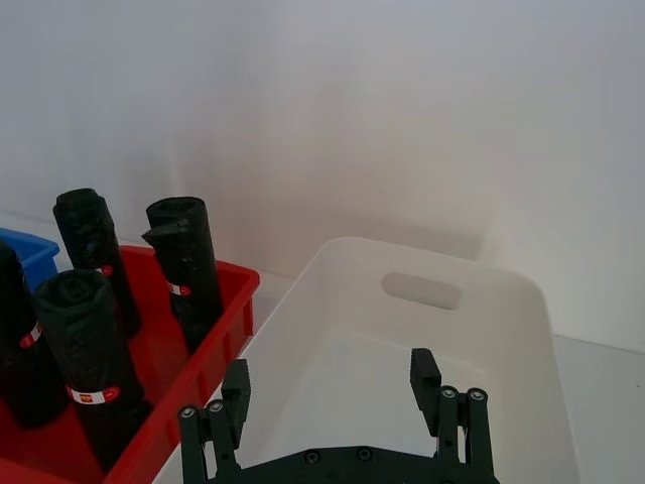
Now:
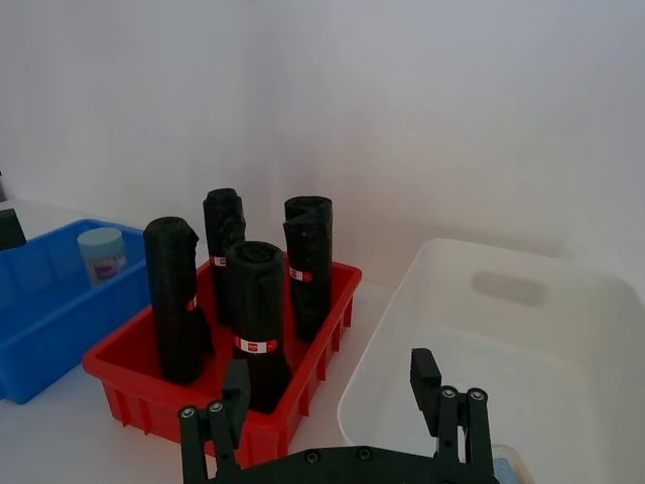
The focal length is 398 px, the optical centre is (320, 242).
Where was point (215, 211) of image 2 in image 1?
[67, 218]
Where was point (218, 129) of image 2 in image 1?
[100, 107]
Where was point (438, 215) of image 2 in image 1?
[351, 205]
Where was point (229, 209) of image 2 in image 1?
[87, 214]
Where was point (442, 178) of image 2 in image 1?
[352, 164]
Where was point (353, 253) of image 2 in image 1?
[265, 246]
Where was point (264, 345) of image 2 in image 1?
[100, 395]
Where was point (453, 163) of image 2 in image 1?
[361, 147]
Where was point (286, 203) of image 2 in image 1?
[149, 208]
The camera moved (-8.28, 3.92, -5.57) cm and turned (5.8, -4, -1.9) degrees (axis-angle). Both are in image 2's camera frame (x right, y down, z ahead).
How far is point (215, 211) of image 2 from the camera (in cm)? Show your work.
Match in image 1: (67, 218)
Lens distortion: small
Without the rotation = (67, 218) rotated by (-5.8, 4, 1.9) degrees = (105, 251)
Disparity in x = 105 - 215 = -110 px
Pixels from centre = 105 - 320 = -215 px
Depth = (focal length * move right - pixels from centre * move ahead) / disparity = (398 * (-8.28) - (-215) * (-5.57)) / (-110) = (-3295.44 - 1197.55) / (-110) = -4492.99 / (-110) = 40.8 cm
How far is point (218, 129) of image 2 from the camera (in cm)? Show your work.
Match in image 1: (100, 107)
Lens distortion: small
Without the rotation = (100, 107) rotated by (-5.8, 4, 1.9) degrees = (144, 148)
Disparity in x = 144 - 218 = -74 px
Pixels from centre = 144 - 320 = -176 px
Depth = (focal length * move right - pixels from centre * move ahead) / disparity = (398 * (-8.28) - (-176) * (-5.57)) / (-74) = (-3295.44 - 980.32) / (-74) = -4275.76 / (-74) = 57.8 cm
